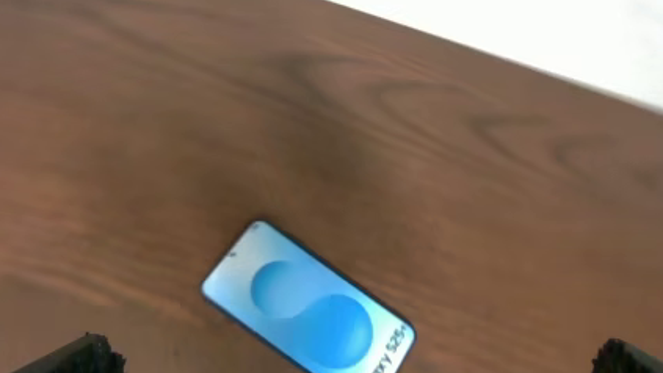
Q: closest to cam between the spot at pixel (322,52) and the spot at pixel (127,184)? Reply in plain English.
A: The spot at pixel (127,184).
Q: closest to cam between the spot at pixel (329,270) and the spot at pixel (344,129)? Reply in plain English.
A: The spot at pixel (329,270).
Q: Estimate the distance between the camera and the spot at pixel (91,44). Reply in plain English.
A: 45.3 centimeters.
Q: Tell me how far it is between the spot at pixel (182,195) and the spot at pixel (344,129). Reply in plain English.
A: Estimated: 15.5 centimeters.
Q: From the camera's point of view, is the spot at pixel (182,195) more than 20 centimeters away? Answer yes or no.
A: Yes.
